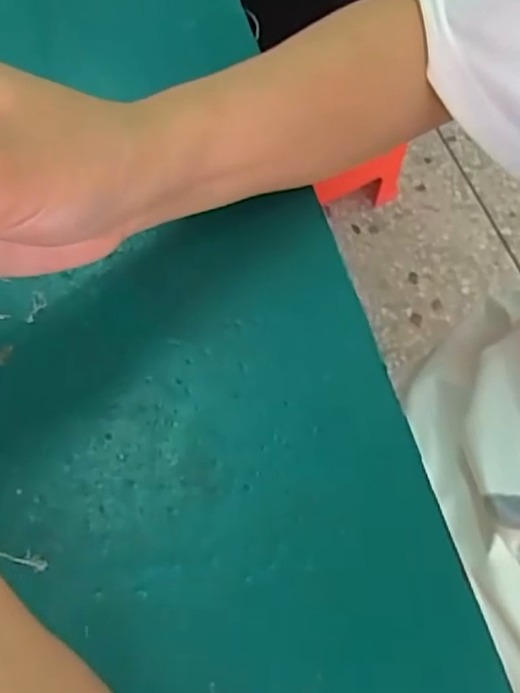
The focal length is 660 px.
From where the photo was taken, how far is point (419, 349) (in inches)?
45.51

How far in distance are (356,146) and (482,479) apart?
171mm

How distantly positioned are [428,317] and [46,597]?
1.066 metres

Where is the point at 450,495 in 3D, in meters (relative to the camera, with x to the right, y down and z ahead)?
(0.093, 0.071, 0.364)

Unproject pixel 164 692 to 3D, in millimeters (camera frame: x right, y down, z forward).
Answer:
(-27, 89, 190)

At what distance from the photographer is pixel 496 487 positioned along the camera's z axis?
0.339 metres

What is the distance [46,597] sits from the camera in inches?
7.62

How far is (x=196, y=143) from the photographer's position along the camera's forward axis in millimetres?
197

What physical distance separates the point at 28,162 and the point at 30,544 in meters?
0.114

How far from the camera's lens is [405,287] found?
4.004 ft

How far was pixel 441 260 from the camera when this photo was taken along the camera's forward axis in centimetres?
127.4

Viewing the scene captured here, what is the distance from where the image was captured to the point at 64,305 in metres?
0.239

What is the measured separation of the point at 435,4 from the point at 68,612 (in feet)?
0.869

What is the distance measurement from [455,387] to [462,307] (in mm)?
866

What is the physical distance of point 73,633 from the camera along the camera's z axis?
19.0cm

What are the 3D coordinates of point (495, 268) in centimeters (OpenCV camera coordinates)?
(43.4, -15.7, 129.1)

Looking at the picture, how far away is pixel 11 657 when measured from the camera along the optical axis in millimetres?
118

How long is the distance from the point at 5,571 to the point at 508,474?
0.238 m
